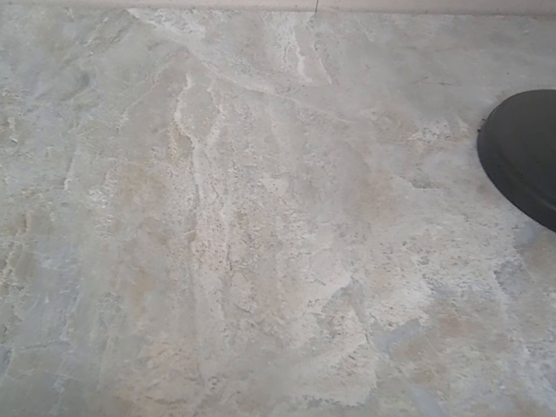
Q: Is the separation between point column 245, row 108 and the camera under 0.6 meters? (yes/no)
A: Yes
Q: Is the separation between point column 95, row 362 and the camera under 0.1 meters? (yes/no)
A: No
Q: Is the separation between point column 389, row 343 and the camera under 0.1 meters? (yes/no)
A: No
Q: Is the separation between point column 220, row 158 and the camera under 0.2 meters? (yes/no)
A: No
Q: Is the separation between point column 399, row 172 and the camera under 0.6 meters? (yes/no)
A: Yes
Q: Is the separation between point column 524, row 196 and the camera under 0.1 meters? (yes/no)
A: No
